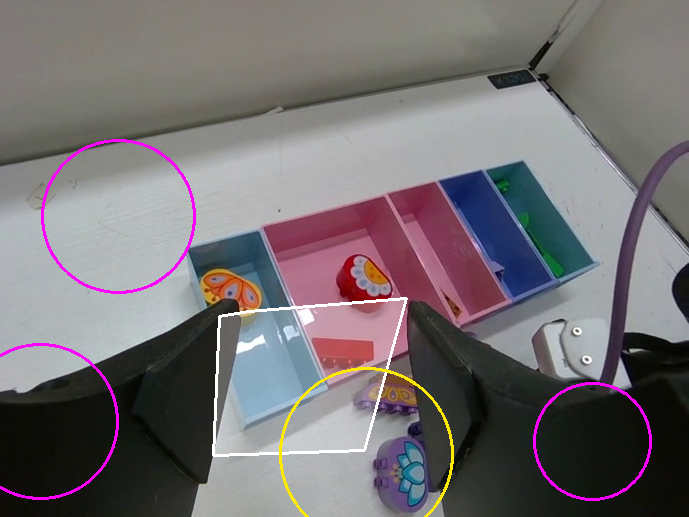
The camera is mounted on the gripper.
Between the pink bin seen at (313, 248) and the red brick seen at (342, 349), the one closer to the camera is the red brick.
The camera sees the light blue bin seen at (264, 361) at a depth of 0.43 meters.
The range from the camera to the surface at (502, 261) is 0.54 meters.
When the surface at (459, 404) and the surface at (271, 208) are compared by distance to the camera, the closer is the surface at (459, 404).
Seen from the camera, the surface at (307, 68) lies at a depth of 0.57 meters.
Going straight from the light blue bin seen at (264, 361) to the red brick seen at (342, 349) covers 0.08 meters.
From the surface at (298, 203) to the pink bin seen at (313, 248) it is 0.07 meters.
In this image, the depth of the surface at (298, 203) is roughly 0.53 meters.
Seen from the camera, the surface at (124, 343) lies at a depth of 0.41 meters.
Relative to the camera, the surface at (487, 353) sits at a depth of 0.09 meters.
